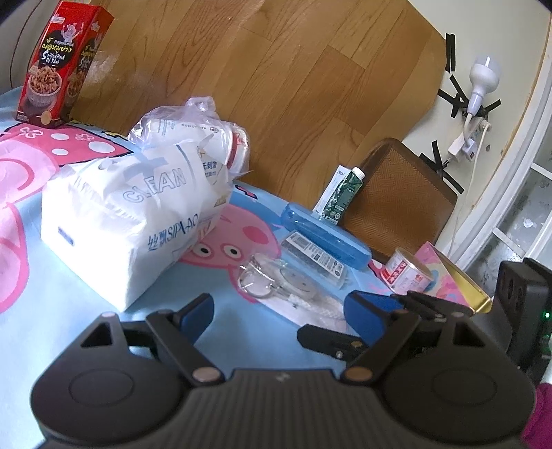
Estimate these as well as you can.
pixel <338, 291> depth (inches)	11.6
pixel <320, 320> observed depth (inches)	8.8
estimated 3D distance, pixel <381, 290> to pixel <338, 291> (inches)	4.4
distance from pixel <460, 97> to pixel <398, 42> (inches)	10.0
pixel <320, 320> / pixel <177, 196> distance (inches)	6.3
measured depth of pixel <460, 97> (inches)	19.3
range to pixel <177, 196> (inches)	5.7
